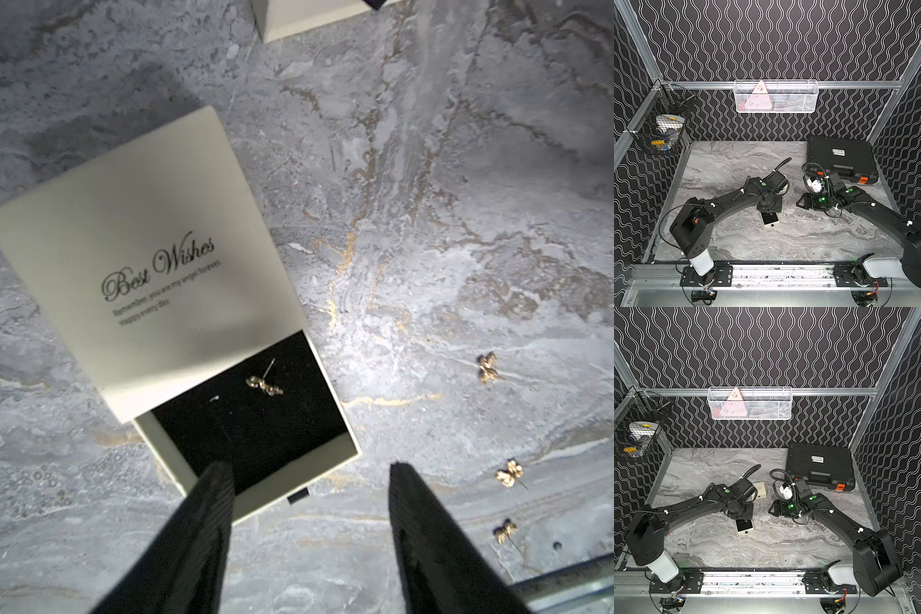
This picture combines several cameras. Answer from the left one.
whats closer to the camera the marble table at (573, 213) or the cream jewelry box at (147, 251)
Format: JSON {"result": "cream jewelry box"}
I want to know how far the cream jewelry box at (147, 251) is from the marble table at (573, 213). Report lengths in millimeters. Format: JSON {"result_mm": 207}
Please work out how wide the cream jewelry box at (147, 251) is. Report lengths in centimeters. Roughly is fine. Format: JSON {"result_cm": 8}
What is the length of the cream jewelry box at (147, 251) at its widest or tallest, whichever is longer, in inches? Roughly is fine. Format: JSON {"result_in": 6}
